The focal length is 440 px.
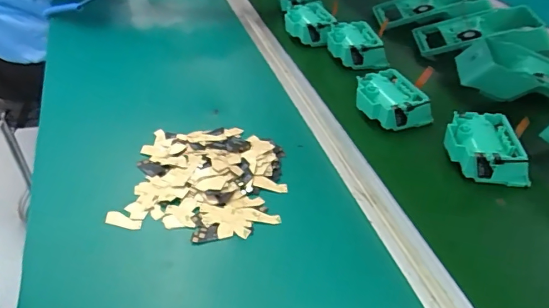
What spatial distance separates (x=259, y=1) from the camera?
0.815 m

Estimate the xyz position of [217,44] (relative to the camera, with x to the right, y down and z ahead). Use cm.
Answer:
(-8.6, -16.8, 67.7)

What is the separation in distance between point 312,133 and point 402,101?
0.110 meters

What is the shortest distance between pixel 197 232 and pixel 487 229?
27.3cm

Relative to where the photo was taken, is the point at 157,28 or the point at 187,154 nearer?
the point at 187,154

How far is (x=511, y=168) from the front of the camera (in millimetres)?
438

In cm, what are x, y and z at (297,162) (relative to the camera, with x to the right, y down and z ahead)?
(2.4, 0.9, 47.5)

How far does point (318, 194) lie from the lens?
0.436 meters

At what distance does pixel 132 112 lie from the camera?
577 millimetres

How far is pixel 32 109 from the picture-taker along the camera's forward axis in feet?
3.272

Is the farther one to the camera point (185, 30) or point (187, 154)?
point (185, 30)

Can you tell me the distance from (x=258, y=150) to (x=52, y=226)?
20.9cm

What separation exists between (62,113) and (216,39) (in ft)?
0.820

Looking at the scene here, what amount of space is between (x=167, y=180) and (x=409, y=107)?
0.275 meters

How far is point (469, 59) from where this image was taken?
0.581 meters

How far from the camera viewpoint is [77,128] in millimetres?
554

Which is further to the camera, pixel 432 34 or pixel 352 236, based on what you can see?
pixel 432 34

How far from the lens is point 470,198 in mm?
450

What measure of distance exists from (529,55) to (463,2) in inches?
6.03

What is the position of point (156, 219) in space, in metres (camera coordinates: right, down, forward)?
(-0.110, 0.061, 0.412)

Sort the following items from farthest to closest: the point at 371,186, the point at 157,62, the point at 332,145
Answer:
the point at 157,62, the point at 332,145, the point at 371,186

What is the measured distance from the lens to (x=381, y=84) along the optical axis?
1.765ft

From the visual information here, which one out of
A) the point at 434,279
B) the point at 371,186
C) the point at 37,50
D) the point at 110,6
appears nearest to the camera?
the point at 434,279
